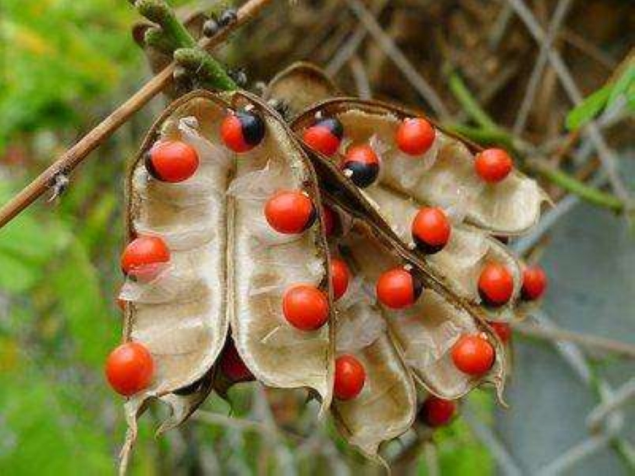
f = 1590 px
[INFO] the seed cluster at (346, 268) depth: 21 cm.
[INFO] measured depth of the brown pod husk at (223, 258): 21 cm.
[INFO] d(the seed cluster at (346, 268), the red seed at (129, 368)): 3 cm.
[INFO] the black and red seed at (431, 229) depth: 21 cm.
